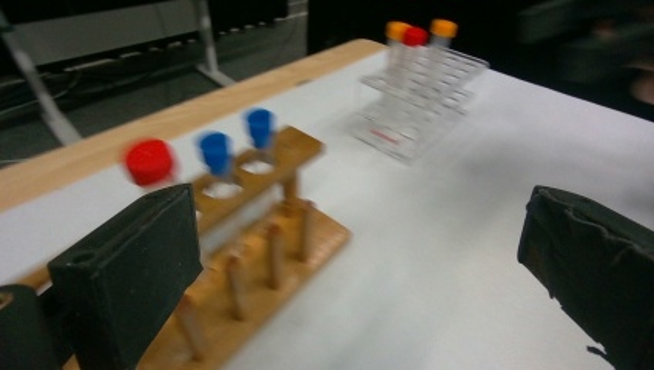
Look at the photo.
pixel <569, 301> distance from lens (inches) ... 2.8
farther object (pixel <542, 147> | pixel <551, 259>) ... pixel <542, 147>
farther from camera (pixel <593, 281> vs pixel <144, 59>) ... pixel <144, 59>
range to pixel <417, 233> (inches) ... 11.5
